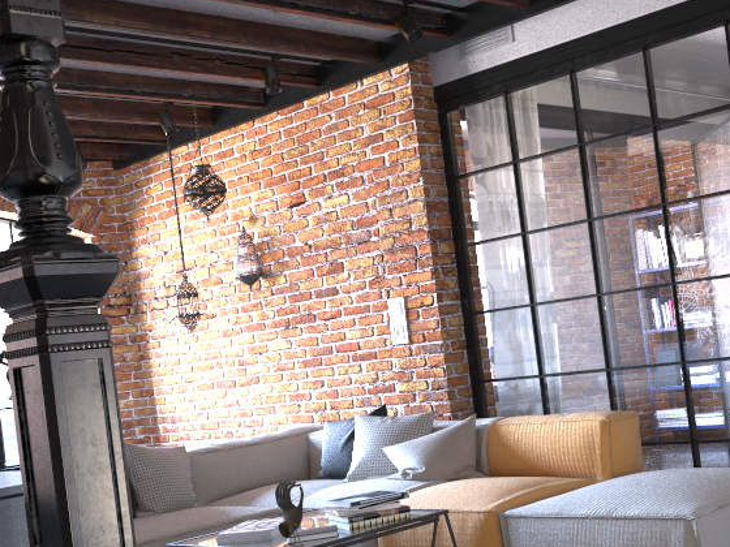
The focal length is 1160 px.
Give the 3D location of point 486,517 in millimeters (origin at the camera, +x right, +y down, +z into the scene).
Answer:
(483, 969, 4517)

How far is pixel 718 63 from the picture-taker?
17.1 feet

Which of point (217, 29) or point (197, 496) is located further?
point (197, 496)

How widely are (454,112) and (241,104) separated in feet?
4.56

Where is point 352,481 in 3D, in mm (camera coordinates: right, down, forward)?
(-63, 1048, 5780)

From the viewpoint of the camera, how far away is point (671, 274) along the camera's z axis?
539 centimetres

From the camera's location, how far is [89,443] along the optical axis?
2163 millimetres

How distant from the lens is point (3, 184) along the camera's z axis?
7.16 feet

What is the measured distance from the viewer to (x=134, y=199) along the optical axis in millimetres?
8281

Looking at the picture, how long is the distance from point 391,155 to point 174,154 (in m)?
2.06

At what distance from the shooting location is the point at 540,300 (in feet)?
19.6

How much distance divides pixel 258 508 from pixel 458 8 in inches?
106

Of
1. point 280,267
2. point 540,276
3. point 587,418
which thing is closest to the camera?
point 587,418

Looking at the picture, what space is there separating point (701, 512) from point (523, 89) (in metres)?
2.77

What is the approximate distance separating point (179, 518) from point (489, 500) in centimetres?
149

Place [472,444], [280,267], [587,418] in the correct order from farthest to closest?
[280,267] → [472,444] → [587,418]

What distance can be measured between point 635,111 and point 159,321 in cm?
392

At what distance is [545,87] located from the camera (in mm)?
5903

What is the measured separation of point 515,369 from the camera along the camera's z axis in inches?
240

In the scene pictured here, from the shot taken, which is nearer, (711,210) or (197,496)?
(711,210)

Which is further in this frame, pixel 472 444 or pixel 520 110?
pixel 520 110

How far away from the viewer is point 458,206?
6348mm

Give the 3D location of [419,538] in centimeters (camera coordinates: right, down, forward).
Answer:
(22, 110, 475)
